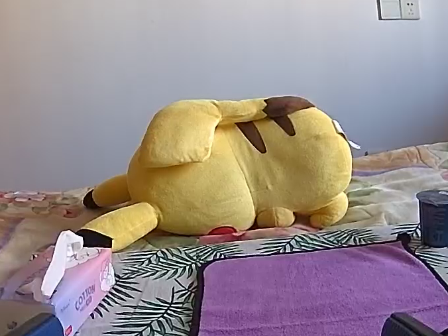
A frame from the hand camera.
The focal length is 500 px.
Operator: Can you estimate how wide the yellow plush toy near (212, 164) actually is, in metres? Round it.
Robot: 0.21
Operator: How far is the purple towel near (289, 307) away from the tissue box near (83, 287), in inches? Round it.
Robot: 9
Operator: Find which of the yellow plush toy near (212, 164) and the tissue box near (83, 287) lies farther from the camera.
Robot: yellow plush toy
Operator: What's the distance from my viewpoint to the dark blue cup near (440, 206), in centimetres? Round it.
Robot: 62
